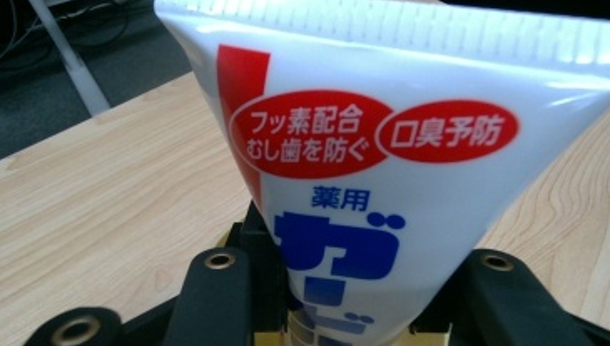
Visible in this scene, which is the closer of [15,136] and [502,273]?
[502,273]

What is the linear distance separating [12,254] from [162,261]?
4.08 inches

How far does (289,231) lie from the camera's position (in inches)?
2.53

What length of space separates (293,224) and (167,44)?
158.2cm

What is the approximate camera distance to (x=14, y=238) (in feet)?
0.803

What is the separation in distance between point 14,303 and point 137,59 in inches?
53.56

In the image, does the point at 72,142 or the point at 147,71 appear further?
the point at 147,71

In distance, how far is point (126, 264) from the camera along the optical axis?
0.766 feet

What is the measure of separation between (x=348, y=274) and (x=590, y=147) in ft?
1.045

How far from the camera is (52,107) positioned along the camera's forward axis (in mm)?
1223

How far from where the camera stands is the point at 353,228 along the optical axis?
0.060 meters

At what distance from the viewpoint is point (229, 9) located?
4.7cm

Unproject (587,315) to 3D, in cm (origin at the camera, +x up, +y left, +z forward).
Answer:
(-8.5, -16.8, 21.4)

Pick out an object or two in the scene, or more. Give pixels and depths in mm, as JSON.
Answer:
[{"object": "white toothpaste tube", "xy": [381, 151], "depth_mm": 49}]

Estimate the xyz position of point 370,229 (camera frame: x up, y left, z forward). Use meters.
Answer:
(-0.009, -0.011, 0.060)

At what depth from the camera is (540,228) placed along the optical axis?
0.819ft

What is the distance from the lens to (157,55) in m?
1.404

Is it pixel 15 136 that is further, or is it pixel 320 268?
pixel 15 136
